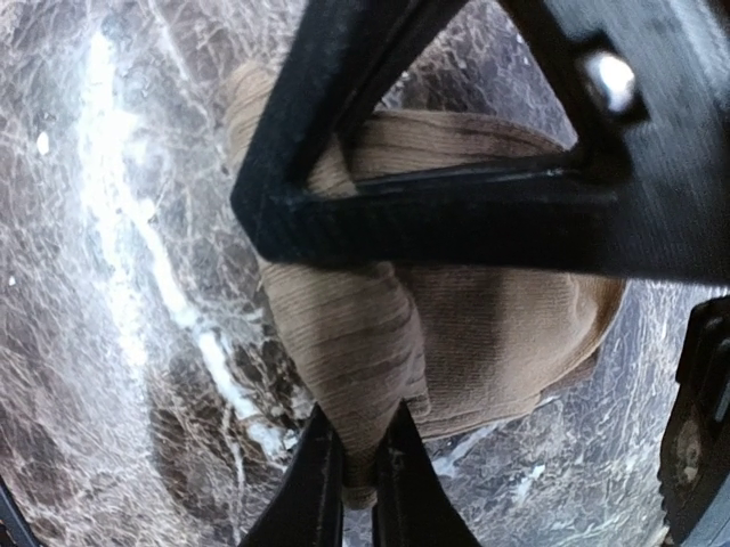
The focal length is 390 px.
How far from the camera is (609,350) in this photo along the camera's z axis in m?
0.127

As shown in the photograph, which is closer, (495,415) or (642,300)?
(495,415)

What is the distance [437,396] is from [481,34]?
0.105 m

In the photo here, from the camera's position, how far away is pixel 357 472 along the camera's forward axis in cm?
7.0

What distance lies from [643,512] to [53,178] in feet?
1.039

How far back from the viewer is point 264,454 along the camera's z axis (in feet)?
0.305

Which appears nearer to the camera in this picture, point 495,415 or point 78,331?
point 78,331

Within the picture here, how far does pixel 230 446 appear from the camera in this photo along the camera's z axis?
9.0cm

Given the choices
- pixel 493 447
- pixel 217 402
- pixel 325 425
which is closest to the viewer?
pixel 325 425

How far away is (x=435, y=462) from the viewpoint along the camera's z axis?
108 mm

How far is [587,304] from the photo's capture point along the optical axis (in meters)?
0.099

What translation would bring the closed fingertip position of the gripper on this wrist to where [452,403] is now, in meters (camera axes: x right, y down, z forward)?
(0.026, 0.005, 0.020)

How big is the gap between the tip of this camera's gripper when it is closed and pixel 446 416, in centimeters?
3.4

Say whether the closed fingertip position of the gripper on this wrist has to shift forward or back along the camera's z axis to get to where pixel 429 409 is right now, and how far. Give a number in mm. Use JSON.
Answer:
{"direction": "forward", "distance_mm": 17}

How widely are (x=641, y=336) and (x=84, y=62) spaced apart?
21.2 centimetres

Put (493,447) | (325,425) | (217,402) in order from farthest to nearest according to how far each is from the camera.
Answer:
(493,447), (217,402), (325,425)

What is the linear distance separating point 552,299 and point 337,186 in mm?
69

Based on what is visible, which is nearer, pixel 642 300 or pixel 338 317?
pixel 338 317

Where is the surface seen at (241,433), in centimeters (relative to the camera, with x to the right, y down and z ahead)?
(-2.8, 4.0, 9.1)

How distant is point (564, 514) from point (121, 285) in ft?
0.621

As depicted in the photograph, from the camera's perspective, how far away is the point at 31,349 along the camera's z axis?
0.073 meters

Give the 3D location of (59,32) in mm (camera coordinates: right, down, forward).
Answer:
(-74, -61, 66)

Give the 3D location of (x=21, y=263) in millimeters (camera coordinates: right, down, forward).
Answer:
(-80, -3, 71)

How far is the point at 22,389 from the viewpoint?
0.239ft

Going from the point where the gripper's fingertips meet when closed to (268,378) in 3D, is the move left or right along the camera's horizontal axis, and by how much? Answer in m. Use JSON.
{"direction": "left", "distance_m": 0.022}

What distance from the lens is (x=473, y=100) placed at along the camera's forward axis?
9.8cm
